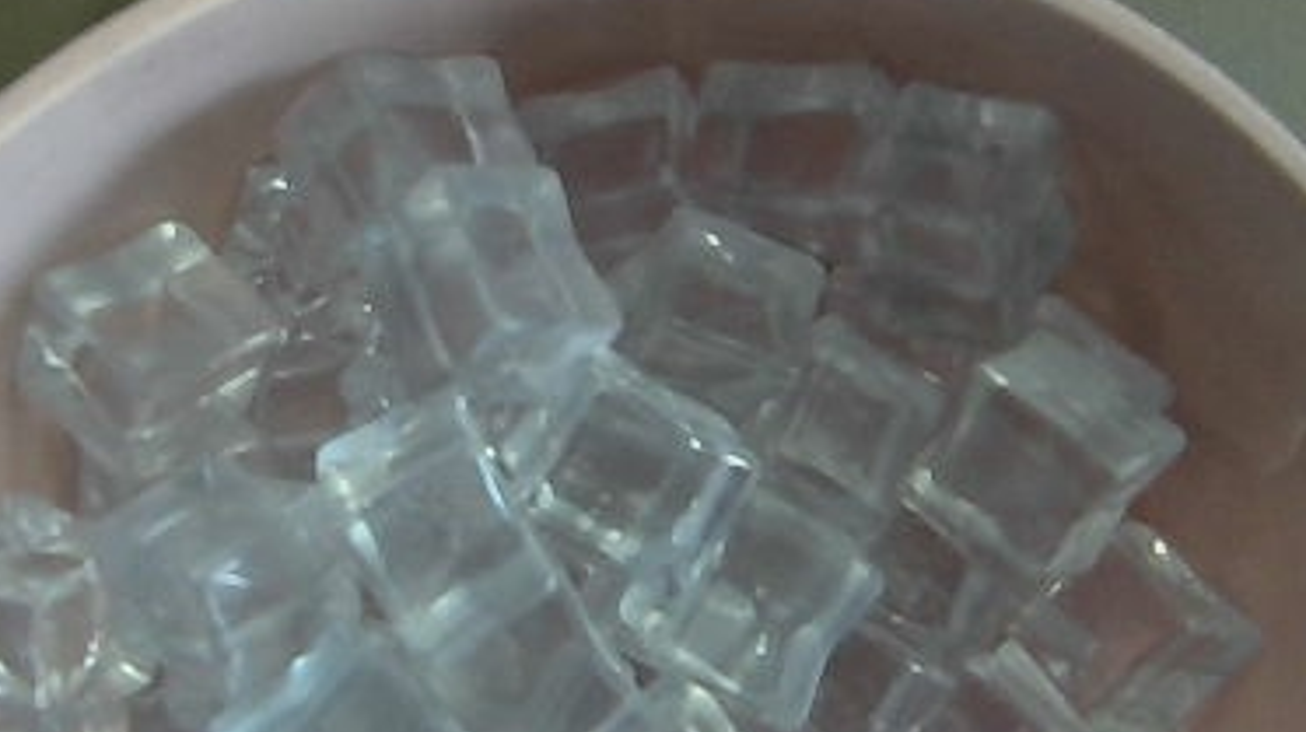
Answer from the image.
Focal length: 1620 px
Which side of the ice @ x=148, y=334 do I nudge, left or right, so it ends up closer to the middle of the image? left
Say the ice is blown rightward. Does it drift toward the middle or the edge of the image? the middle
